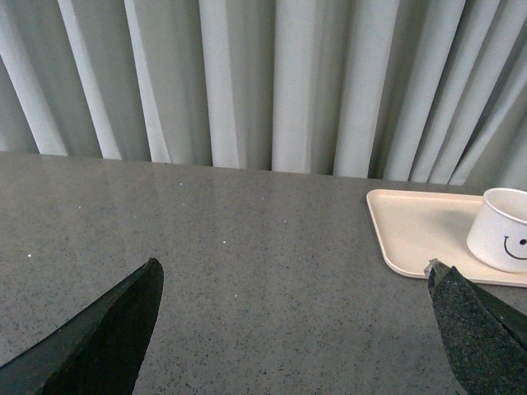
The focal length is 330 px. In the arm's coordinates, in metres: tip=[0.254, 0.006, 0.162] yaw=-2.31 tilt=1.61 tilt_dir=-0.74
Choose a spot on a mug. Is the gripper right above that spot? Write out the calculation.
Mug: at (496, 239)
Where the gripper would land: below the image
Gap right in the image: about 0.292 m
Gap up in the image: about 0.260 m
Image right, in the arm's axes = (cos(yaw), sin(yaw)) = (cos(-2.31), sin(-2.31)) = (-0.674, -0.739)
Image up, in the arm's axes = (-sin(yaw), cos(yaw)) = (0.739, -0.674)
Move = gap right * image right + gap up * image up = 0.292 * (-0.674, -0.739) + 0.260 * (0.739, -0.674) = (-0.005, -0.391) m
Target = tip + move = (0.254, 0.006) + (-0.005, -0.391) = (0.249, -0.385) m
Length of the move = sqrt((-0.005)^2 + (-0.391)^2) = 0.391 m
Lined up (within 0.02 m)? 0.391 >= 0.02, so no
